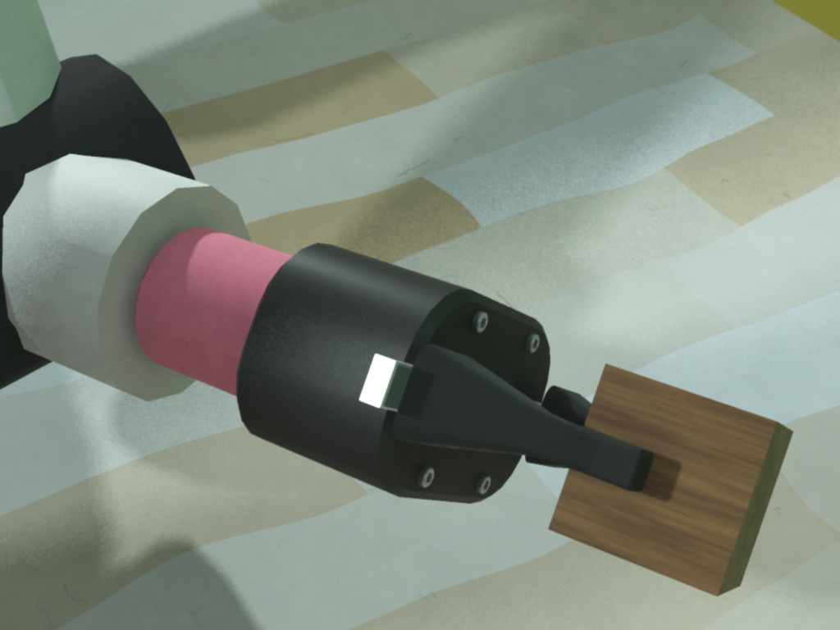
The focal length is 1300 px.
Input: depth from camera for the cube near (x=683, y=486)
Answer in cm. No need to be exact. Say it as you would aloud.
Output: Twenty-eight centimetres.
Input: What depth would a depth sensor at the camera report for the spot at pixel (x=440, y=455), in cm? No need to be exact. Say it as you would aloud.
Output: Thirty-one centimetres.
Input: How far is the spot at pixel (x=312, y=429) from where the picture was taken, in cm? No need to be exact. Say it as you would aloud.
Output: Thirty centimetres.
Input: Estimate how far from the lens the spot at pixel (x=188, y=258) is. Answer in cm. No need to be exact. Say it as you would aloud.
Output: Thirty-five centimetres.
Input: So how far away from us is the spot at pixel (x=25, y=198) in this picture, in cm? No need to be exact. Say it as you would aloud.
Output: Thirty-six centimetres.
Input: What's the range from the camera to the spot at pixel (x=331, y=291), in cm? No need to be exact. Say it as you would aloud.
Output: Thirty centimetres.
Input: Determine whether the spot at pixel (x=362, y=469) is located at a distance greater than 69 centimetres from the camera.
Output: No.
